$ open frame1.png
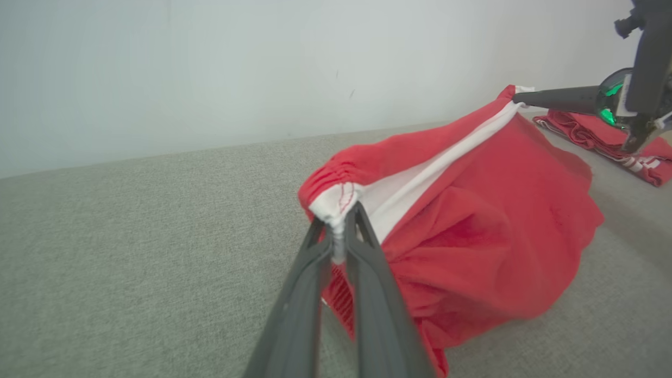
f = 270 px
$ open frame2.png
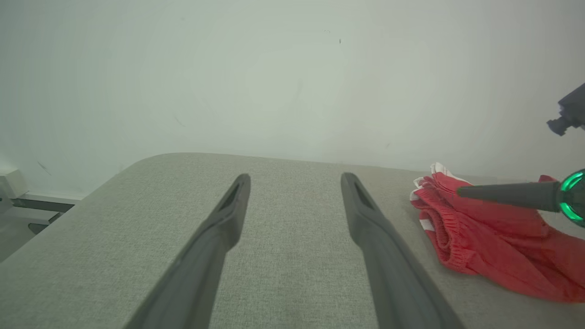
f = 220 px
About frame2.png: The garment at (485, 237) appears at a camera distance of 9 in.
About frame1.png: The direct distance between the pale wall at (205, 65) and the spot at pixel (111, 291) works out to 13 in.
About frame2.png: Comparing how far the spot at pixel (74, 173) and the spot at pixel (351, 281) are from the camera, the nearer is the spot at pixel (351, 281).
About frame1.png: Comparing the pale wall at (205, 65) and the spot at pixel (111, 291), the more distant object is the pale wall at (205, 65).
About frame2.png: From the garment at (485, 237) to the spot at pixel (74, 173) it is 38 in.
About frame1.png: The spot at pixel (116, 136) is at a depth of 15 in.
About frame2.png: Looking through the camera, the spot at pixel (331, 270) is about 9 in away.
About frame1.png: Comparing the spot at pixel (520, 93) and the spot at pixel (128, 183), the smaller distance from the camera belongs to the spot at pixel (128, 183).
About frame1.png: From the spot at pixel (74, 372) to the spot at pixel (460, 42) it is 26 in.
